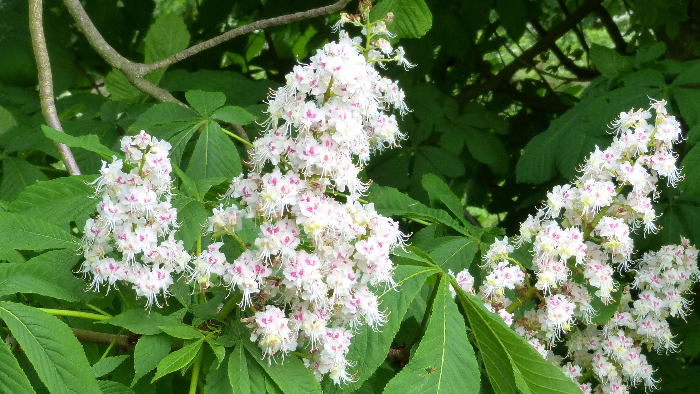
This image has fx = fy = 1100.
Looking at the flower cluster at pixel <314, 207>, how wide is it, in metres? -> 0.119 metres
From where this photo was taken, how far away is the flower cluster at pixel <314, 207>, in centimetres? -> 75.0 centimetres
